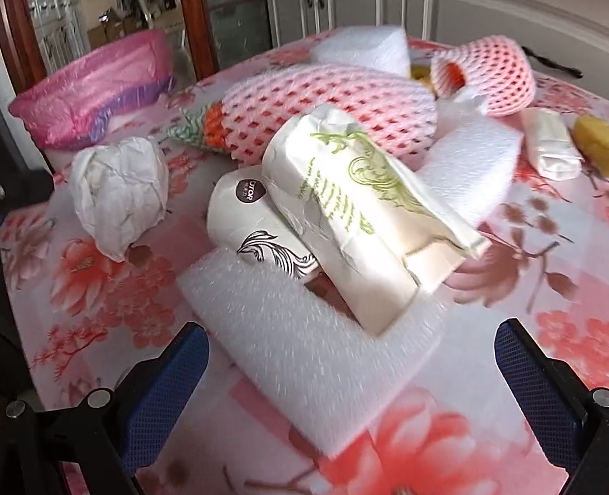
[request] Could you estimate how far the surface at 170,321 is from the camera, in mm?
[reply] about 176 millimeters
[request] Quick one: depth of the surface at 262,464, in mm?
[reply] about 123 millimeters
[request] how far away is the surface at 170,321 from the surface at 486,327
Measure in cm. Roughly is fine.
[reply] about 16 centimeters
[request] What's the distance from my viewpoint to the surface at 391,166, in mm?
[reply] about 120 millimeters
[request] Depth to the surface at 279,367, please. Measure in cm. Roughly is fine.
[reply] about 10 centimeters
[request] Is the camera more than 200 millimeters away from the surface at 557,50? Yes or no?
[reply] yes
